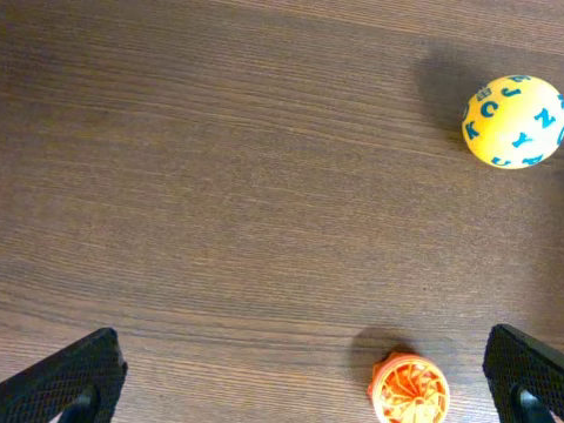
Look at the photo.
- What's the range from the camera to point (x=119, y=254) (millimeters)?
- 288 mm.
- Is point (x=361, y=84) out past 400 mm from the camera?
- No.
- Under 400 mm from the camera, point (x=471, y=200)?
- Yes.
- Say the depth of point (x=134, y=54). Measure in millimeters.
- 313 mm.
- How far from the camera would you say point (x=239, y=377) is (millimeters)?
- 273 mm.
